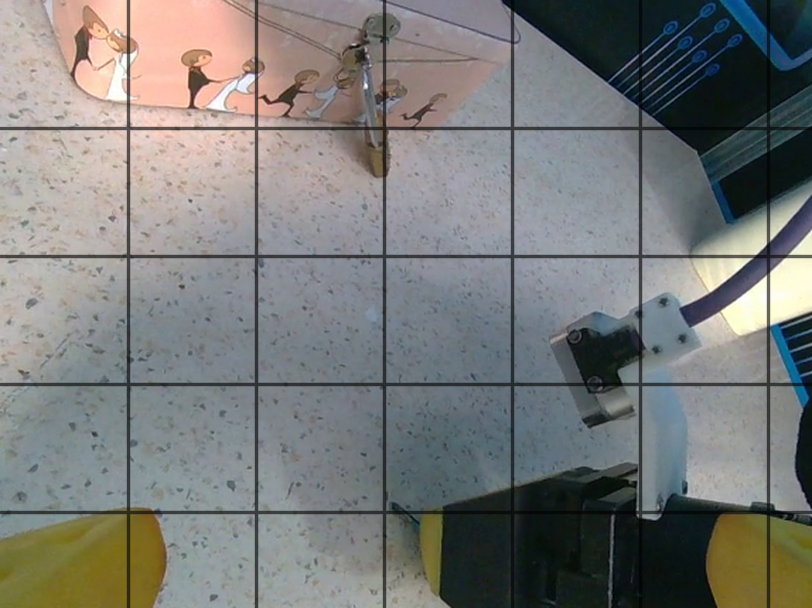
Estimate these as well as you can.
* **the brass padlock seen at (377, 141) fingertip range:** 27.0 centimetres
